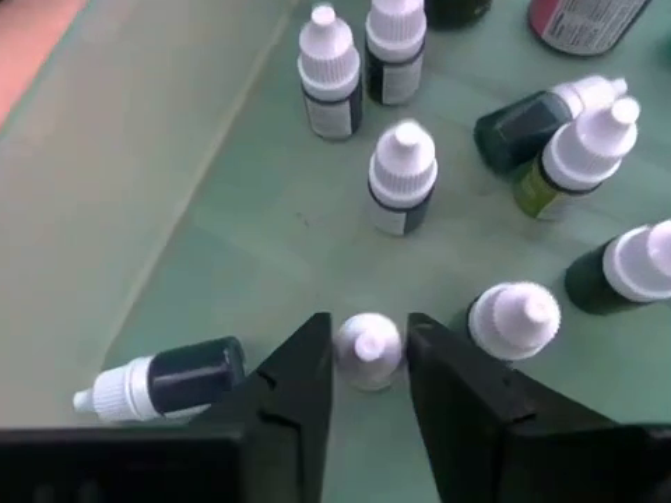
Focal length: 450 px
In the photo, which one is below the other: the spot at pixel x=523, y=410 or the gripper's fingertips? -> In the photo, the spot at pixel x=523, y=410 is below the gripper's fingertips.
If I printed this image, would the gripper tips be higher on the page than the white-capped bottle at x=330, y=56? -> Nope.
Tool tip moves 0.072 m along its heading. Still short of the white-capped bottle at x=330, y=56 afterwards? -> nope
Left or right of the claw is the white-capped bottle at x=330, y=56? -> For the white-capped bottle at x=330, y=56, it's left.
